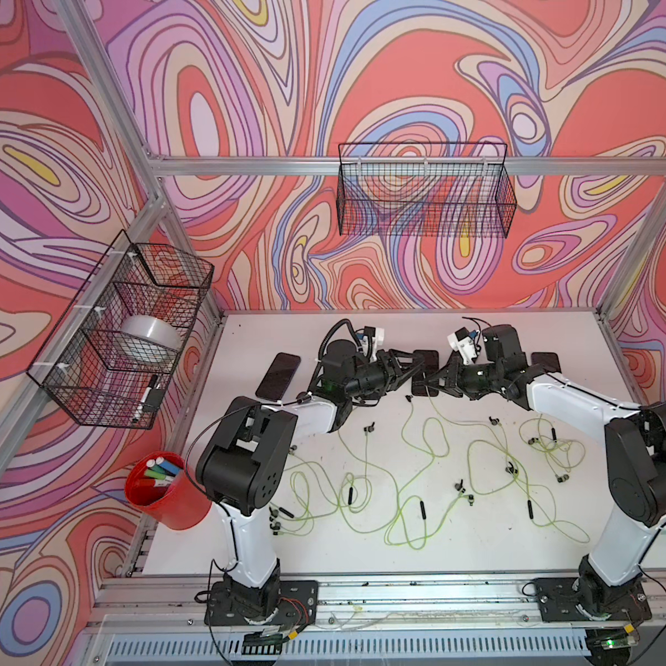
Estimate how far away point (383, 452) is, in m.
0.940
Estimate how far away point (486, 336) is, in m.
0.762
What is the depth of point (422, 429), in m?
0.981
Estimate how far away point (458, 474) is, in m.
0.909
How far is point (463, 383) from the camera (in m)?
0.816
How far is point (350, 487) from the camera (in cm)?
89.2
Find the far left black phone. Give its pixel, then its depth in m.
(276, 380), 1.045 m
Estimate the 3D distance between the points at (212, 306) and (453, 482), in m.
0.853
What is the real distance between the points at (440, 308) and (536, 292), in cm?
28.9
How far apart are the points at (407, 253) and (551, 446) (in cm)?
61.7
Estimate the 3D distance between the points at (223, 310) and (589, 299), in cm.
113.2
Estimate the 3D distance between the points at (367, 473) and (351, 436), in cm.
10.3
